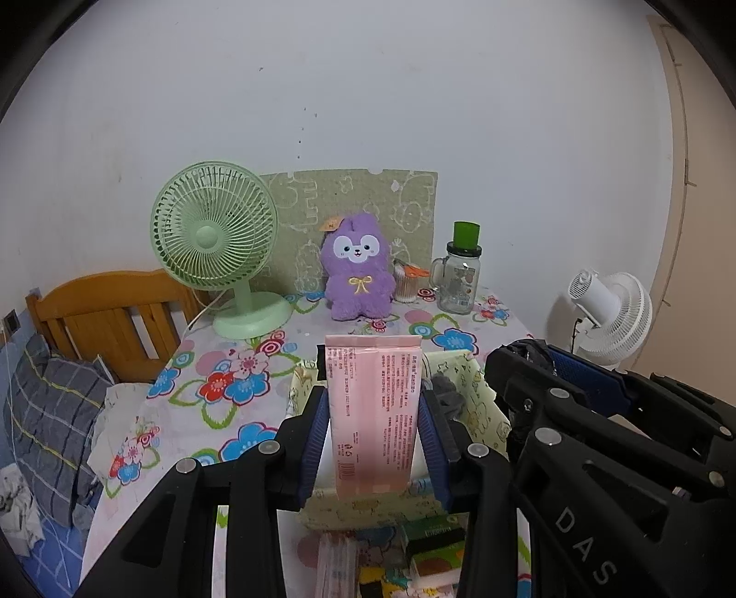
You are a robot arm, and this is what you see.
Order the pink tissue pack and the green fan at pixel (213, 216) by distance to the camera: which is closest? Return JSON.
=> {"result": "pink tissue pack"}
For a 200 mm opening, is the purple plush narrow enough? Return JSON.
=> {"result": true}
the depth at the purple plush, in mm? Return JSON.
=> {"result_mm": 540}
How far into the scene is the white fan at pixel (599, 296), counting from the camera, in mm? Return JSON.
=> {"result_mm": 574}
